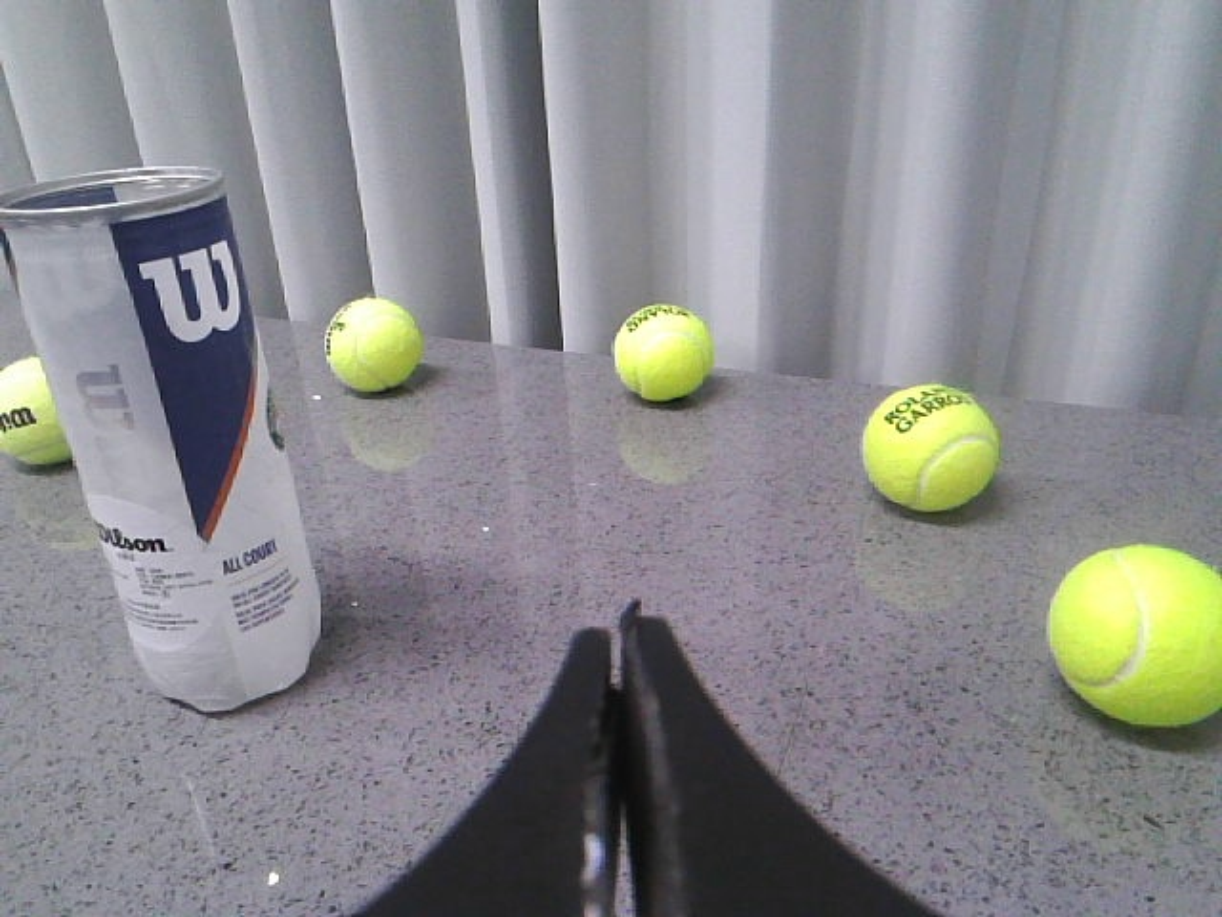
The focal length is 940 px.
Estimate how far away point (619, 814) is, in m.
0.086
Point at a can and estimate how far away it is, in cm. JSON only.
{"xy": [125, 266], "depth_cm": 29.5}
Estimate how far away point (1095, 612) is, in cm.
34.7
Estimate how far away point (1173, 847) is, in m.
0.310
